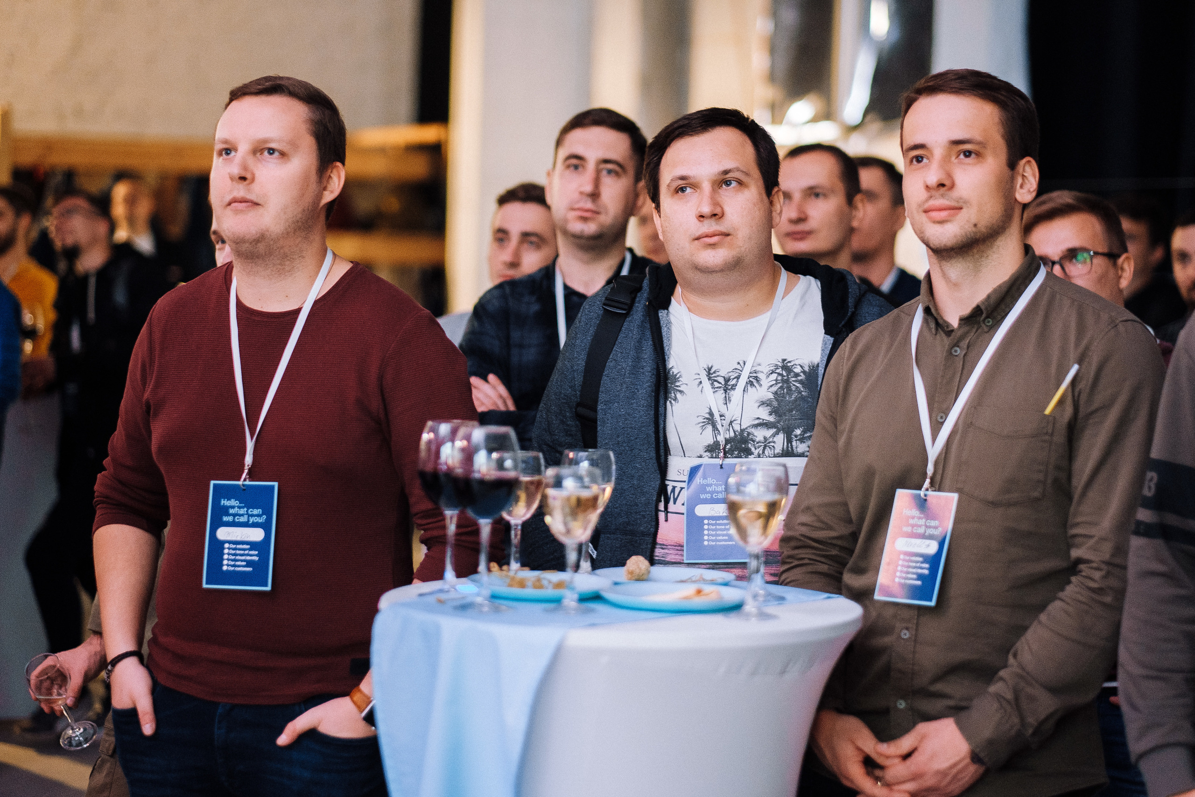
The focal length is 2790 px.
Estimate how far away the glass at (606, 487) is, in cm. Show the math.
Edge pixels: (586, 449), (590, 571)
Real span ≈ 16.4 cm
Span in the image = √((590 − 586)² + (571 − 449)²) = 122 px
Distance = focal length × real span ÷ span in the image = 2790 × 16.4 ÷ 122 = 375.0 cm
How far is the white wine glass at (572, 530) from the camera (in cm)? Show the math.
Edge pixels: (572, 466), (572, 614)
Real span ≈ 18.5 cm
Span in the image = 614 − 466 = 148 px
Distance = focal length × real span ÷ span in the image = 2790 × 18.5 ÷ 148 = 348.8 cm
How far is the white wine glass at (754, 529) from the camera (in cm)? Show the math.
Edge pixels: (760, 462), (746, 619)
Real span ≈ 19.5 cm
Span in the image = √((760 − 746)² + (619 − 462)²) = 158 px
Distance = focal length × real span ÷ span in the image = 2790 × 19.5 ÷ 158 = 344.3 cm
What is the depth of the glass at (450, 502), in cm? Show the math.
Edge pixels: (457, 419), (437, 591)
Real span ≈ 22.4 cm
Span in the image = √((457 − 437)² + (591 − 419)²) = 173 px
Distance = focal length × real span ÷ span in the image = 2790 × 22.4 ÷ 173 = 361.2 cm
